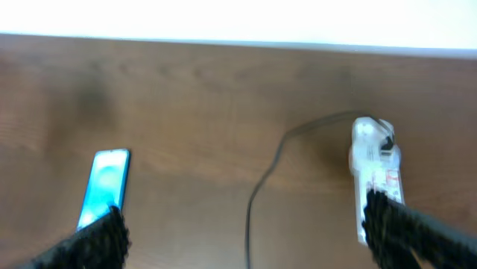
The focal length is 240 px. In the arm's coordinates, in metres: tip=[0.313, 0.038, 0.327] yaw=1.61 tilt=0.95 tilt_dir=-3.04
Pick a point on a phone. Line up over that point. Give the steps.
Phone: pixel (106, 183)
Spot straight below the gripper: (256, 259)
Gap right in the image ≈ -0.283 m
Gap up in the image ≈ 0.128 m
Image right, in the arm's axes = (cos(yaw), sin(yaw)) = (cos(1.61), sin(1.61)) = (-0.039, 0.999)
Image up, in the arm's axes = (-sin(yaw), cos(yaw)) = (-0.999, -0.039)
Move = gap right × image right + gap up × image up = -0.283 × (-0.039, 0.999) + 0.128 × (-0.999, -0.039) = (-0.117, -0.288) m
Target = tip + move = (0.313, 0.038) + (-0.117, -0.288) = (0.196, -0.250) m
Distance to move = √((-0.117)² + (-0.288)²) = 0.311 m
Lined up before moving (within 0.02 m)? 0.311 ≥ 0.02, so no
